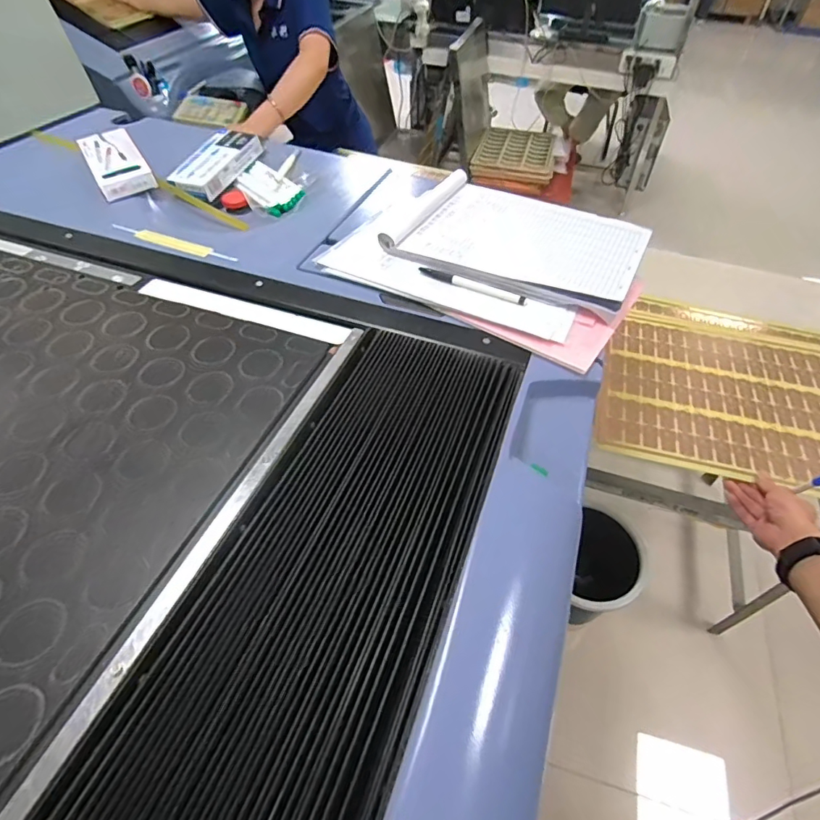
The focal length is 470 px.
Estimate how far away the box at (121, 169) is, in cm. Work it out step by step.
Edge pixels: (102, 132), (135, 195)
True span ≈ 10.5 cm
Span in pixels = √((135 - 102)² + (195 - 132)²) = 71 px
Distance = focal length · true span / span in pixels = 470 · 10.5 / 71 = 69.5 cm
